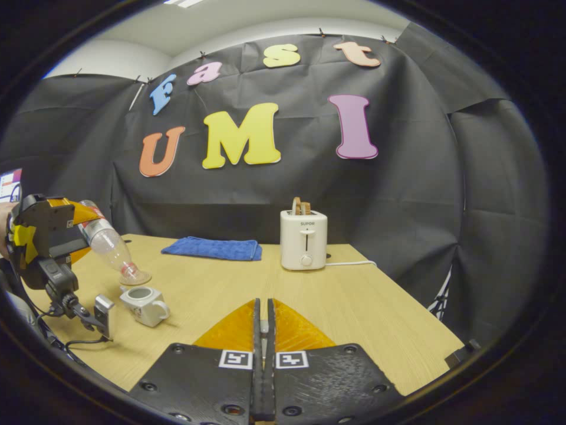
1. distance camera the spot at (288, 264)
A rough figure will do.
0.49 m
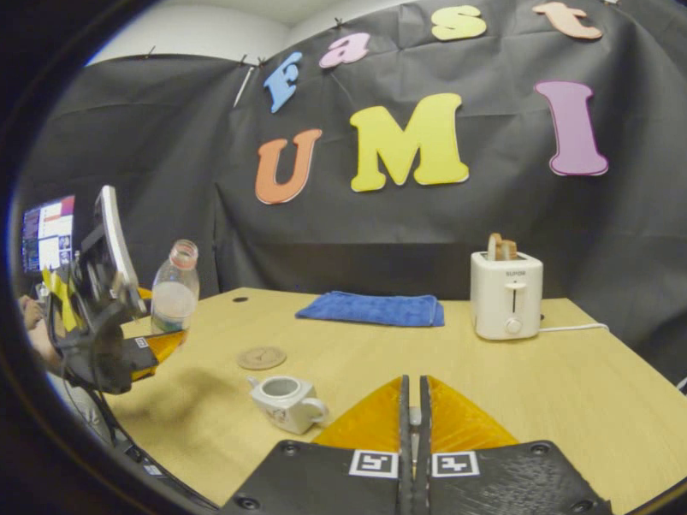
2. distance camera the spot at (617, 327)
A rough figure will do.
0.40 m
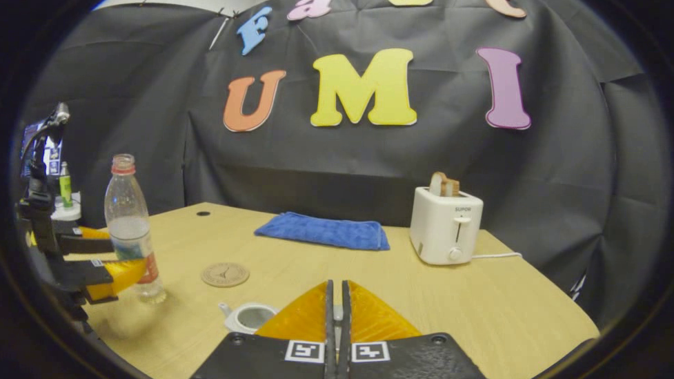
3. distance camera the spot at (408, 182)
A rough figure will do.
0.63 m
